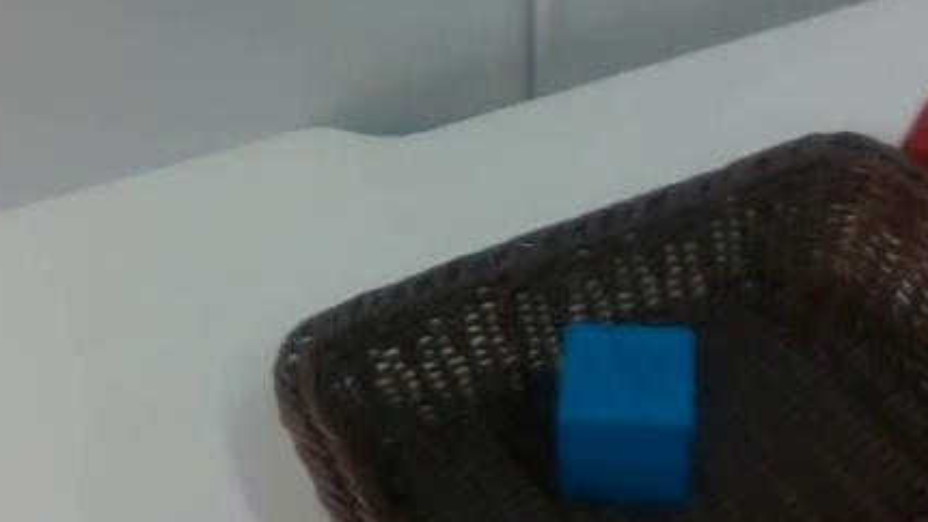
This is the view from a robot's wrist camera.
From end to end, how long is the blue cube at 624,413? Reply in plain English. The estimated length of the blue cube at 624,413 is 6.9 centimetres.
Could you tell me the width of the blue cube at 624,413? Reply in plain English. Side to side, the width of the blue cube at 624,413 is about 4.9 centimetres.
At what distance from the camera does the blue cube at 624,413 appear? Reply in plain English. The depth of the blue cube at 624,413 is 49.0 centimetres.
